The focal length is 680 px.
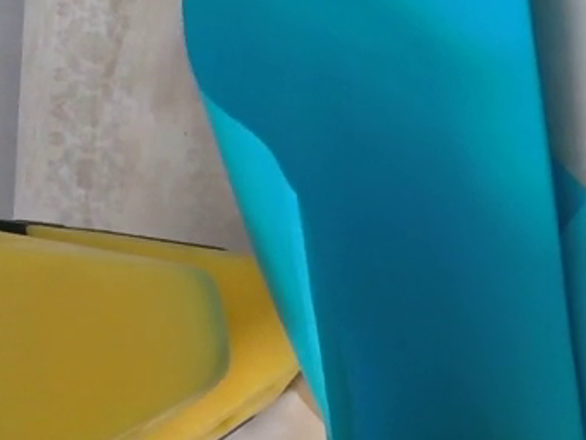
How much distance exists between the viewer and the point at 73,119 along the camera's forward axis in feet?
1.167

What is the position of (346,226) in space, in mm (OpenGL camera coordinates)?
(8, -1, -102)

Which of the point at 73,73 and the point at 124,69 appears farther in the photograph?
the point at 73,73

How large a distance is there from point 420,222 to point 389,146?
0.012 m

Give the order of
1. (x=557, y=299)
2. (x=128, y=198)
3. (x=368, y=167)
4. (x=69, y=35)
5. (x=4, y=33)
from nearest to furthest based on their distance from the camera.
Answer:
(x=557, y=299) < (x=368, y=167) < (x=128, y=198) < (x=69, y=35) < (x=4, y=33)

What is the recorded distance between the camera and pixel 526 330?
0.078 meters

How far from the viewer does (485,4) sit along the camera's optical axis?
0.281ft

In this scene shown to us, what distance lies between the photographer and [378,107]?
0.328ft

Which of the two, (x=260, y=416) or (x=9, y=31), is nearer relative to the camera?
(x=260, y=416)

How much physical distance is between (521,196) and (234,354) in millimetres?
50

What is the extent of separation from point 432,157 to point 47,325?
52 millimetres

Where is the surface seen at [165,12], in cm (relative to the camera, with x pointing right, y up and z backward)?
(-4.1, 6.7, -22.6)

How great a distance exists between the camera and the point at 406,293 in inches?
3.72

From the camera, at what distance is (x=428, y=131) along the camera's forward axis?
0.092m

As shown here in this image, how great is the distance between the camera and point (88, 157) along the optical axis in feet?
1.045

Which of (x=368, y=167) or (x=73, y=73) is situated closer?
(x=368, y=167)

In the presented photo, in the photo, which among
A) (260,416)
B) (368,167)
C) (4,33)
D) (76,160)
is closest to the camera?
(368,167)

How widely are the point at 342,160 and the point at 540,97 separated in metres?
0.033

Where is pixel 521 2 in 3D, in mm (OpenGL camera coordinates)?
(28, 27, -82)

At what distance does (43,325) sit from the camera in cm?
7.5

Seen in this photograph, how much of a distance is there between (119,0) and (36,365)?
239 millimetres

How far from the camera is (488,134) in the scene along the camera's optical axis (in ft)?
0.274
